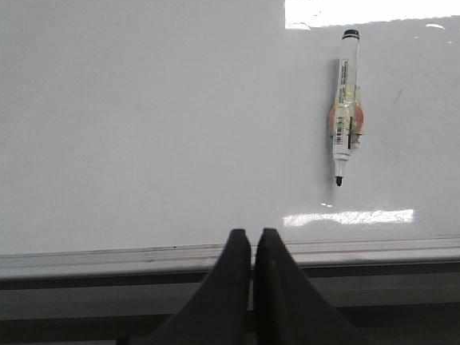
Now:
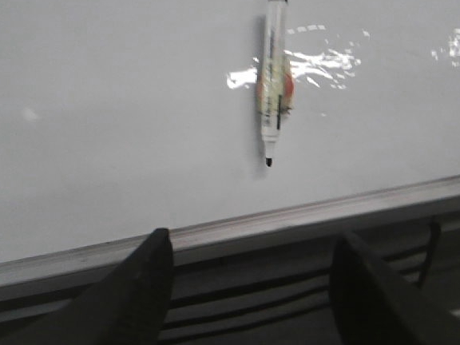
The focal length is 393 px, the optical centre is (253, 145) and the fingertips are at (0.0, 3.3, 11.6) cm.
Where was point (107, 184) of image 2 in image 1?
[183, 188]
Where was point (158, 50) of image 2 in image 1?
[244, 80]
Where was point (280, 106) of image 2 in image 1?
[351, 128]
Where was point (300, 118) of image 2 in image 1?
[369, 150]
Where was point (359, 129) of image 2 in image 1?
[429, 168]
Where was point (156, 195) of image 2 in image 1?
[226, 205]
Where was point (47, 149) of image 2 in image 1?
[137, 150]
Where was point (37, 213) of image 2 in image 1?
[117, 207]
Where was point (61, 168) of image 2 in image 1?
[146, 168]
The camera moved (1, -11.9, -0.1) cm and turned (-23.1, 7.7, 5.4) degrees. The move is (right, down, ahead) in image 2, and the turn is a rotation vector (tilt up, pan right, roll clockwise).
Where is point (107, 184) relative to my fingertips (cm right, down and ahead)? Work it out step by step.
Match in image 1: (183, 188)
Lens distortion: small
Without the rotation = (183, 188) rotated by (23.1, -7.7, -5.4) degrees = (119, 34)
Parallax in y = 34 - 184 = -150 px
Pixels from centre = 34 - 145 = -111 px
Depth = (focal length × move down - pixels from centre × move ahead) / parallax = (393 × (-11.9) - (-111) × (-0.1)) / (-150) = (-4676.7 - 11.1) / (-150) = -4687.8 / (-150) = 31.3 cm
Right of the camera = (x - centre x) × depth / focal length = (107 - 253) × 31.3 / 393 = -11.6 cm
Down from the camera = (y - centre y) × depth / focal length = (184 - 145) × 31.3 / 393 = 3.1 cm
From the fingertips = (right, down, depth) - fingertips = (-11.6, 3.1, 31.3) - (0.0, 3.3, 11.6) = (-11.6, -0.2, 19.7) cm
Between the fingers? no
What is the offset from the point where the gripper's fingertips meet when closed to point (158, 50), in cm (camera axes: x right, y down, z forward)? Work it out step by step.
Match in image 1: (244, 80)
Lens distortion: small
Without the rotation = (244, 80) rotated by (23.1, -7.7, -5.4) degrees = (168, -104)
Parallax in y = -104 - 50 = -154 px
Pixels from centre = -104 - 145 = -249 px
Depth = (focal length × move down - pixels from centre × move ahead) / parallax = (393 × (-11.9) - (-249) × (-0.1)) / (-154) = (-4676.7 - 24.9) / (-154) = -4701.6 / (-154) = 30.5 cm
Right of the camera = (x - centre x) × depth / focal length = (158 - 253) × 30.5 / 393 = -7.4 cm
Down from the camera = (y - centre y) × depth / focal length = (50 - 145) × 30.5 / 393 = -7.4 cm
From the fingertips = (right, down, depth) - fingertips = (-7.4, -7.4, 30.5) - (0.0, 3.3, 11.6) = (-7.4, -10.7, 18.9) cm
Between the fingers? no
